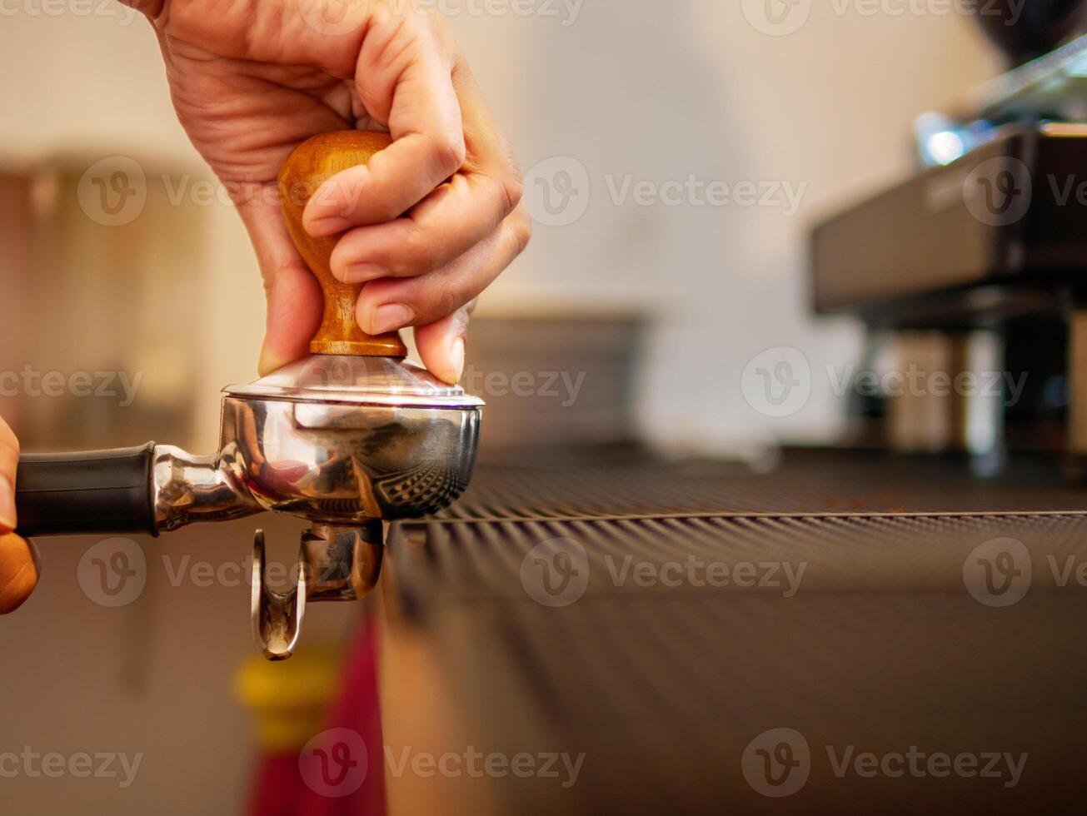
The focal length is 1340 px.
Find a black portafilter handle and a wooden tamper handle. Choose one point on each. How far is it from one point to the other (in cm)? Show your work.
Black portafilter handle: pixel (86, 492), depth ≈ 37.2 cm
Wooden tamper handle: pixel (321, 250), depth ≈ 40.4 cm
Difference in the image plane ≈ 9.3 cm
Depth difference = 40.4 - 37.2 = 3.2 cm
Total distance = sqrt(difference in the image plane^2 + depth difference^2) = sqrt(9.3^2 + 3.2^2) = 9.8 cm
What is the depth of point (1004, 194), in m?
0.586
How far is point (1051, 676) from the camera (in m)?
0.361
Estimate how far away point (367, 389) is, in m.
0.360
